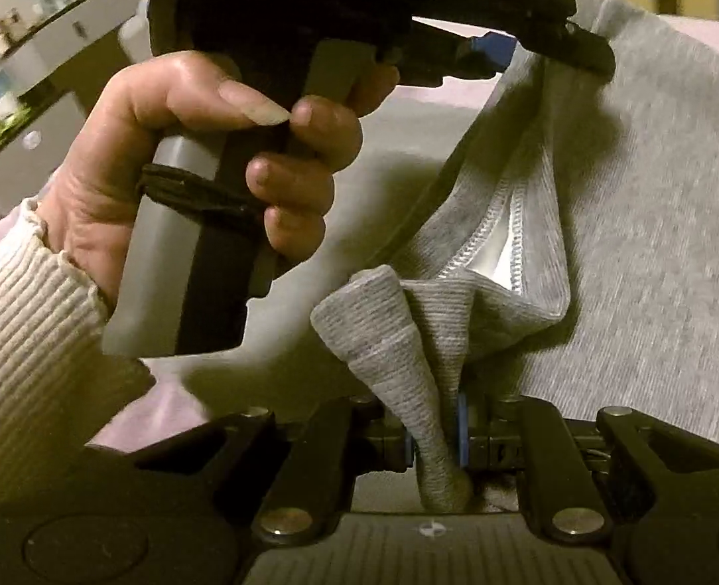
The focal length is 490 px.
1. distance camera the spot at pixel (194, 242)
5.8 in
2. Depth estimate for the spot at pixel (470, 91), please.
13.8 in
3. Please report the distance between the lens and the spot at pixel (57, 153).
59.7 in
